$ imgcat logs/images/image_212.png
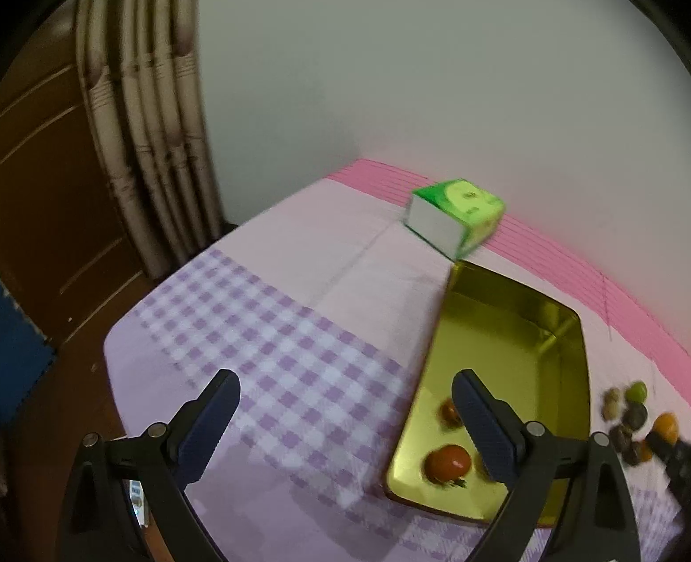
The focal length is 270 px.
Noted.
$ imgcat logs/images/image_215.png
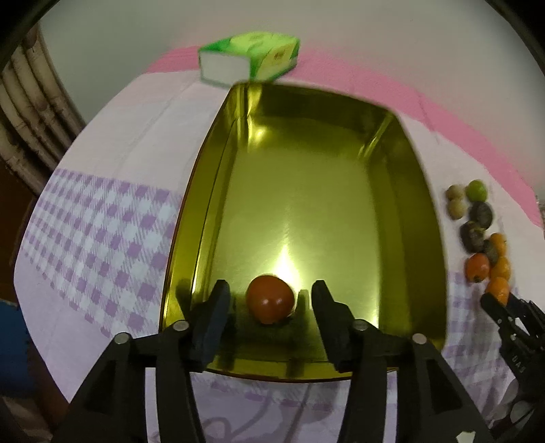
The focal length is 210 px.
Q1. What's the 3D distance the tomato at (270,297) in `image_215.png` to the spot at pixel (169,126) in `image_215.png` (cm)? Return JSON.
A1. {"answer_cm": 21.6}

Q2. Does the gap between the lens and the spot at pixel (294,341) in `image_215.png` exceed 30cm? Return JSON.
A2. {"answer": false}

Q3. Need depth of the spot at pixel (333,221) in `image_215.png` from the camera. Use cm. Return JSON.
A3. {"answer_cm": 16.6}

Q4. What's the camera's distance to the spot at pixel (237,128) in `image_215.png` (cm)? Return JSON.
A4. {"answer_cm": 19.7}

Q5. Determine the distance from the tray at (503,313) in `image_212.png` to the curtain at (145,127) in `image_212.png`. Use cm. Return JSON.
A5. {"answer_cm": 104.0}

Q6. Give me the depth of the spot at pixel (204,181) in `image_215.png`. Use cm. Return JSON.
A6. {"answer_cm": 14.0}

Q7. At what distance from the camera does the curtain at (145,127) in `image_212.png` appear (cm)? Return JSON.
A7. {"answer_cm": 59.7}

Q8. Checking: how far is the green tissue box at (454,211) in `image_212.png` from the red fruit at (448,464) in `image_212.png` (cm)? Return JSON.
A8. {"answer_cm": 27.6}

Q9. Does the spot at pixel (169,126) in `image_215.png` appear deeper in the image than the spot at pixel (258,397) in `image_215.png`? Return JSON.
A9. {"answer": true}

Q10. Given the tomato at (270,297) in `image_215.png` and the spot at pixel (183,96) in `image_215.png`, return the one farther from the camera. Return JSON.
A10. {"answer": "spot at pixel (183,96) in `image_215.png`"}

